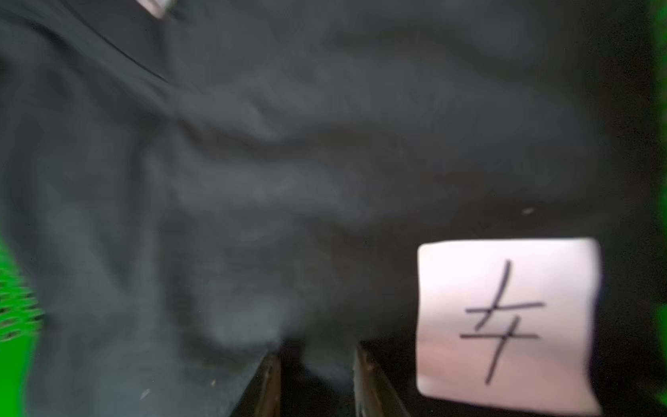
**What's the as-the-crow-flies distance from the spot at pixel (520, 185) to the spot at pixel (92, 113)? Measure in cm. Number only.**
16.9

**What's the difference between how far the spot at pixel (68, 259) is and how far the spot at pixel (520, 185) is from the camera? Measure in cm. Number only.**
2.4

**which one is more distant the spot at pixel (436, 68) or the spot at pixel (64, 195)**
spot at pixel (64, 195)

